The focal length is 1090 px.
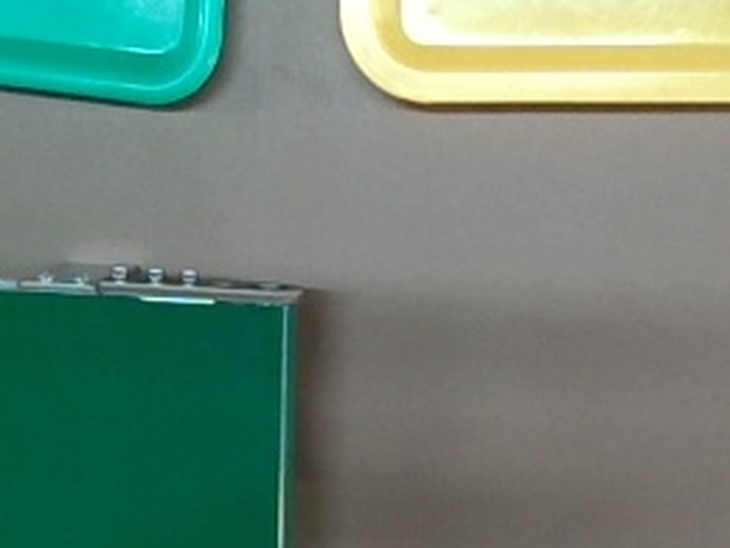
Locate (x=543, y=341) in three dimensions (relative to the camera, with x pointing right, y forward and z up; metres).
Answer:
(0.085, 0.510, -0.032)

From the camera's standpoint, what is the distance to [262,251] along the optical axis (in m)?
0.516

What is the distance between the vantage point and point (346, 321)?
0.517 metres

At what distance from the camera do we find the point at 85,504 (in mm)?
467

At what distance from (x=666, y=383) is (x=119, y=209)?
0.270 metres

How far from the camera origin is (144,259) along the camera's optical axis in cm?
52.2

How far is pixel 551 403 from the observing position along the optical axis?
514 millimetres

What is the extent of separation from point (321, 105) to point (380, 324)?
0.340ft

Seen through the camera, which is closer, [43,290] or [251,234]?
[43,290]

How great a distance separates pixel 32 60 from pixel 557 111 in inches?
9.13

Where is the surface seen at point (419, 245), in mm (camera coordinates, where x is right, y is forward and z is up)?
(26, 509, 12)

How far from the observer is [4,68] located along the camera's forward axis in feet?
1.616

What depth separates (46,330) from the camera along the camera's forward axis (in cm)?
45.7

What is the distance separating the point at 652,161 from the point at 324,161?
15.0cm

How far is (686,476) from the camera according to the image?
20.18 inches

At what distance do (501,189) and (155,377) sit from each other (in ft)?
0.577

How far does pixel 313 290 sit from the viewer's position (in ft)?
1.695

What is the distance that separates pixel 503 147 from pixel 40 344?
21.9 cm

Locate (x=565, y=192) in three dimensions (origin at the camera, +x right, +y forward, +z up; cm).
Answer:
(9.3, 50.0, 3.7)
